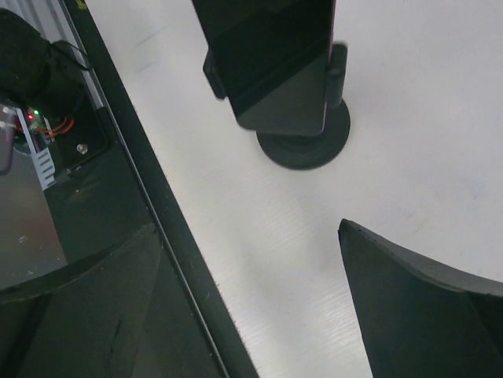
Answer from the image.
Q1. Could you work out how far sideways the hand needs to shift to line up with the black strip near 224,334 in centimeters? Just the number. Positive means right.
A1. -3.1

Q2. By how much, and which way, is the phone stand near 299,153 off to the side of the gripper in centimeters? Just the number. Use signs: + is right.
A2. +5.7

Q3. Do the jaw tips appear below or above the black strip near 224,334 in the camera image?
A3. above

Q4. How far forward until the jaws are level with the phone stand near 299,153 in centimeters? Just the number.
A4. 18.6

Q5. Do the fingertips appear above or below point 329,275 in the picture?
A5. above

